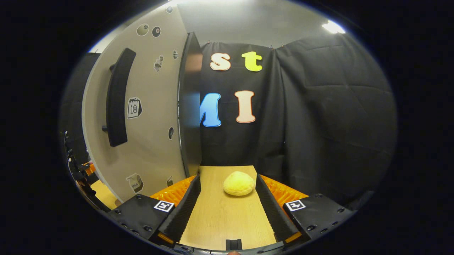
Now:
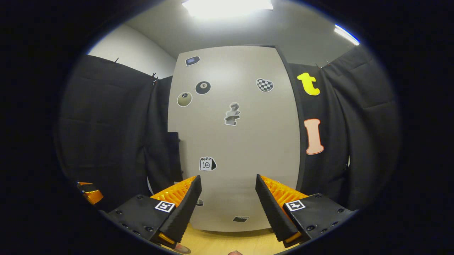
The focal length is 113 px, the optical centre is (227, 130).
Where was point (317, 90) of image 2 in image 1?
[260, 67]
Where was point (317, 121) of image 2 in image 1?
[251, 93]
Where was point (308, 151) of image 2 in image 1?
[237, 119]
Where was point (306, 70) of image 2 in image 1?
[256, 49]
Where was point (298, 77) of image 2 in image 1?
[242, 55]
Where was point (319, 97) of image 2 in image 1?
[259, 73]
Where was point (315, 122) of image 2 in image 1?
[249, 94]
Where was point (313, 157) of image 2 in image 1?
[246, 126]
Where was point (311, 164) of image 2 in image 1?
[242, 133]
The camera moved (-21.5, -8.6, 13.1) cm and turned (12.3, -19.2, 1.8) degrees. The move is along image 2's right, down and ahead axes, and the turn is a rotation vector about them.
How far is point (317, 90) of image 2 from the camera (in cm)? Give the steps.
Match in image 1: (260, 67)
Lens distortion: too large to triangulate
Depth ≈ 67.2 cm
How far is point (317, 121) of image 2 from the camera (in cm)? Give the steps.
Match in image 1: (251, 93)
Lens distortion: too large to triangulate
Depth ≈ 64.5 cm
